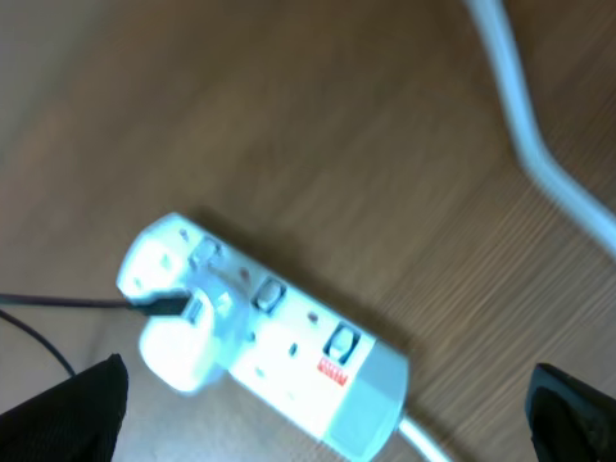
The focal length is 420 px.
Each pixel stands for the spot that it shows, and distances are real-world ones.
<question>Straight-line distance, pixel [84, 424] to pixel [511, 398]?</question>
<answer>23.0 centimetres.</answer>
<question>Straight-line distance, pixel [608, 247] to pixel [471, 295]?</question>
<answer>8.2 centimetres.</answer>
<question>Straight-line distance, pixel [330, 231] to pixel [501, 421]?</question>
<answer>15.4 centimetres.</answer>
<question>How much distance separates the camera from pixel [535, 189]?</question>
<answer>24.9 centimetres.</answer>
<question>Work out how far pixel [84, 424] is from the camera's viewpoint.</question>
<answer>8.1 centimetres.</answer>
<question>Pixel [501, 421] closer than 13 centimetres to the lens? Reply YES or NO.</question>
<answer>NO.</answer>
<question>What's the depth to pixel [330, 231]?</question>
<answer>28.5 centimetres.</answer>
